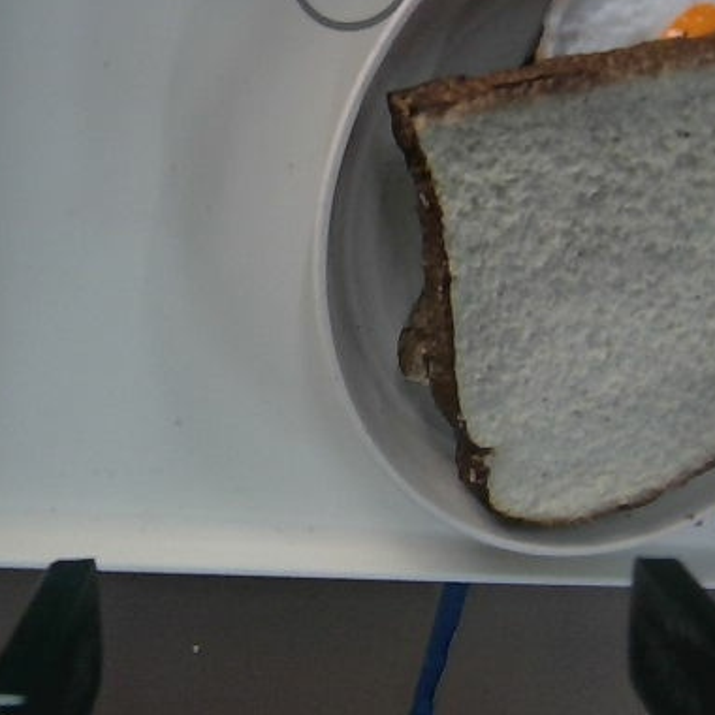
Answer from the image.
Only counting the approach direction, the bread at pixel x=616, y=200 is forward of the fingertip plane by 6 centimetres.
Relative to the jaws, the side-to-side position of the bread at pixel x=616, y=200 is 7 centimetres to the right.
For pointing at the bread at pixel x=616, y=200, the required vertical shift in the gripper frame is up.
